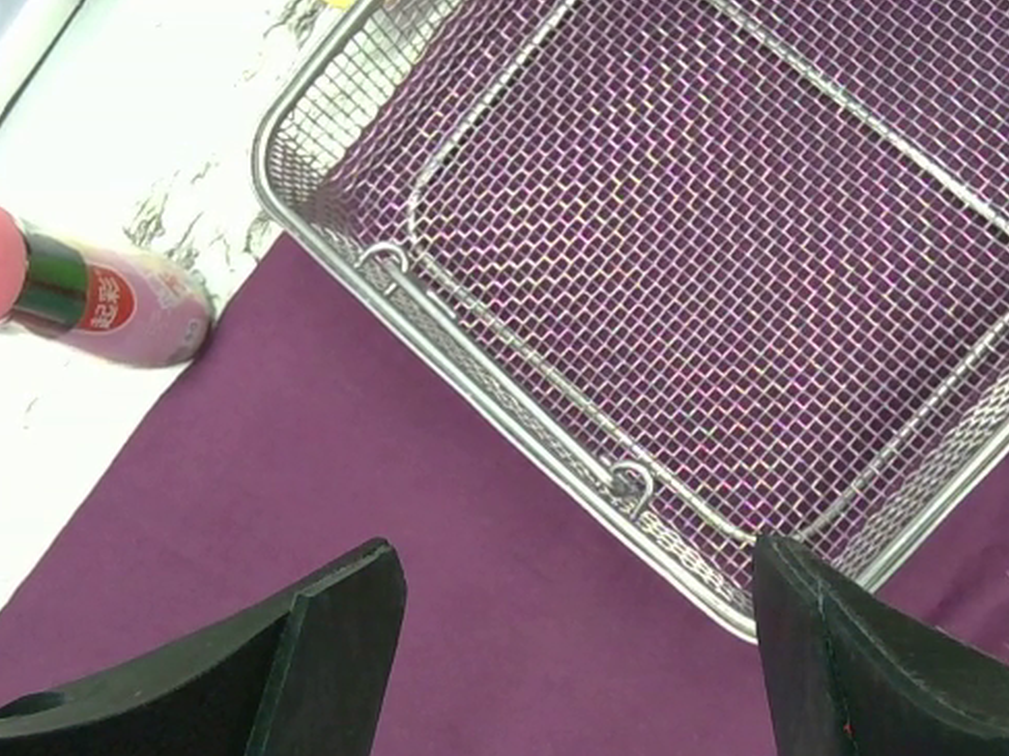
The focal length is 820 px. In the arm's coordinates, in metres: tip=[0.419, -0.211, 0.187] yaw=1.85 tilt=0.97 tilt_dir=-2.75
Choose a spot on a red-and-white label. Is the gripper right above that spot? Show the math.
Red-and-white label: pixel (112, 303)
Where the gripper would land: (644, 542)
Gap right in the picture ≈ -0.195 m
Gap up in the picture ≈ 0.086 m
Picture right, in the arm's axes = (cos(yaw), sin(yaw)) = (cos(1.85), sin(1.85)) = (-0.276, 0.961)
Picture up, in the arm's axes = (-sin(yaw), cos(yaw)) = (-0.961, -0.276)
Move = gap right × picture right + gap up × picture up = -0.195 × (-0.276, 0.961) + 0.086 × (-0.961, -0.276) = (-0.029, -0.211) m
Goal = tip + move = (0.419, -0.211) + (-0.029, -0.211) = (0.390, -0.422) m
Length of the move = √((-0.029)² + (-0.211)²) = 0.213 m
Lined up (within 0.02 m)? 0.213 ≥ 0.02, so no
